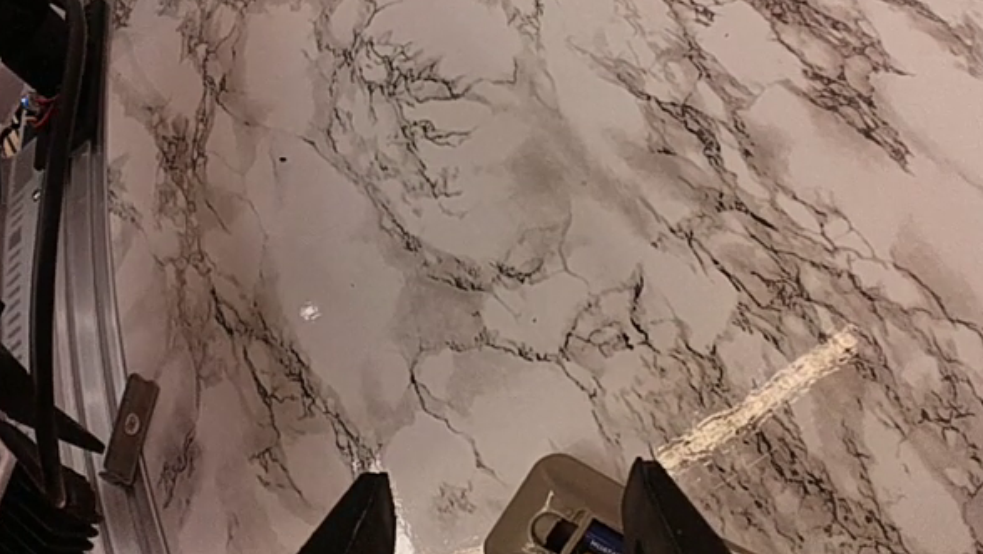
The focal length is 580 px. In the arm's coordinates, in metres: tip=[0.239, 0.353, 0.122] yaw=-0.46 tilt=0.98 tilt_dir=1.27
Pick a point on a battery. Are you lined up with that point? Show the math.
Battery: at (592, 544)
Where the gripper would land if it went straight down: (566, 492)
Gap right in the image ≈ 0.008 m
Gap up in the image ≈ -0.018 m
Image right, in the arm's axes = (cos(yaw), sin(yaw)) = (cos(-0.46), sin(-0.46)) = (0.896, -0.444)
Image up, in the arm's axes = (-sin(yaw), cos(yaw)) = (0.444, 0.896)
Move = gap right · image right + gap up · image up = 0.008 · (0.896, -0.444) + (-0.018) · (0.444, 0.896) = (-0.001, -0.020) m
Goal = tip + move = (0.239, 0.353) + (-0.001, -0.020) = (0.238, 0.333) m
Length of the move = √((-0.001)² + (-0.020)²) = 0.02002 m
Lined up (within 0.02 m)? 0.02002 ≥ 0.02, so no
